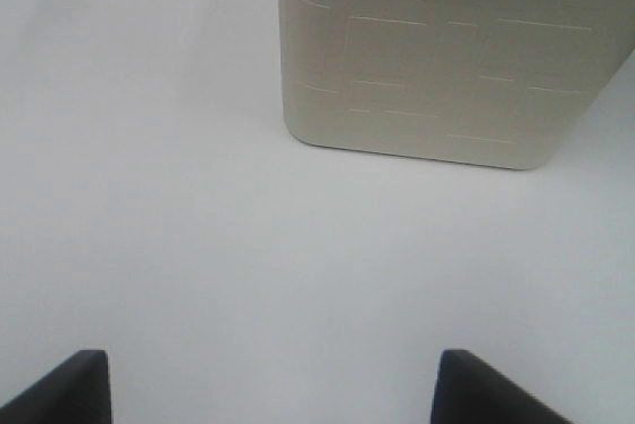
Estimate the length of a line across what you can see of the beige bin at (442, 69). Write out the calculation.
Actual span: about 20.6 cm
Opposite edges: (282, 80), (609, 80)
Span in the image = 609 - 282 = 327 px
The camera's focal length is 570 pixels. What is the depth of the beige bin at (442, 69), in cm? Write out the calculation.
Depth = focal length * actual span / span in the image = 570 * 20.6 / 327 = 35.9 cm
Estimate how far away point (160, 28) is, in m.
0.547
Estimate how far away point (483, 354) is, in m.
0.359
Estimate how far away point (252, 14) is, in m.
0.564
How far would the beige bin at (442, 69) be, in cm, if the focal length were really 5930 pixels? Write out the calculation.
Depth = focal length * actual span / span in the image = 5930 * 20.6 / 327 = 373.6 cm
